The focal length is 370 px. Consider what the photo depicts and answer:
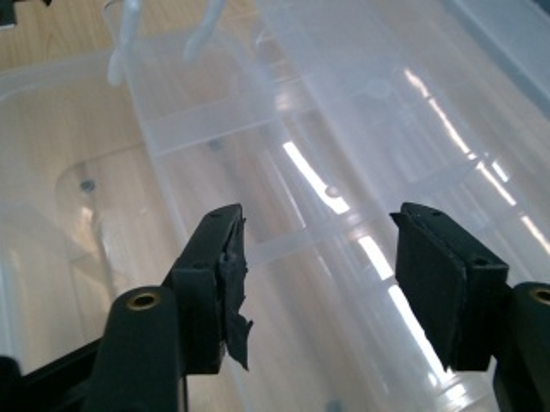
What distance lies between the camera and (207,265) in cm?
7.2

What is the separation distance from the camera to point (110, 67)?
28.2 cm

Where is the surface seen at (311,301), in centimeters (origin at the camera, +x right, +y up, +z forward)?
(3.0, -7.7, 30.0)

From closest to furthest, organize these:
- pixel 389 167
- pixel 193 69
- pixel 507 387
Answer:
1. pixel 507 387
2. pixel 389 167
3. pixel 193 69

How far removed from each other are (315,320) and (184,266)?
9.45 inches

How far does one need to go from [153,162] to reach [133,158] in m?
0.02

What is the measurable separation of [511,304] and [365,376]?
24.2 centimetres

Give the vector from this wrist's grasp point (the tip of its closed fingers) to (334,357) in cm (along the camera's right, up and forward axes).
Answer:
(3.2, -10.9, 16.9)

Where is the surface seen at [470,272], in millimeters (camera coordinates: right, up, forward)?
(34, -12, 64)

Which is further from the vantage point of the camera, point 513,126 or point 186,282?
point 513,126

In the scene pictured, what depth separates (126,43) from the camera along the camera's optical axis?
0.831 feet

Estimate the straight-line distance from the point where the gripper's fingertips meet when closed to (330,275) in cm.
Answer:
20.7

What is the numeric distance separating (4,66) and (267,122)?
0.29m

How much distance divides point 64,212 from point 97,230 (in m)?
0.04

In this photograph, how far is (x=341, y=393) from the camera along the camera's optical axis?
0.27 meters

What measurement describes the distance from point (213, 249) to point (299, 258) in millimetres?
244

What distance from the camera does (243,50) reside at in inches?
16.93

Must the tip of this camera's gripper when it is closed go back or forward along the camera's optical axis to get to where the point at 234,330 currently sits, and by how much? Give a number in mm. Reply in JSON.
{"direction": "back", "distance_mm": 33}

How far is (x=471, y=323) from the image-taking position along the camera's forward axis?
6.6 cm

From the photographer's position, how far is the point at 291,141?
0.37 m

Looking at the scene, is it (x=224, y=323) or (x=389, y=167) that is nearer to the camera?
(x=224, y=323)

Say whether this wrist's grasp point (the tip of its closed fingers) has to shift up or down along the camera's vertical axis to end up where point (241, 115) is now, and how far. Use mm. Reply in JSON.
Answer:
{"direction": "up", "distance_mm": 99}

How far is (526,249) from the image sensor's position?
0.33 m

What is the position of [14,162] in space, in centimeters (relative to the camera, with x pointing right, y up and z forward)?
(-23.9, 4.0, 35.1)

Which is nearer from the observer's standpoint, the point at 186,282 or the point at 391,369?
the point at 186,282

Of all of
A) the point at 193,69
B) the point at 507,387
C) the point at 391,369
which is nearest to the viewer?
the point at 507,387

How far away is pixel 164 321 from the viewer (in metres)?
0.06
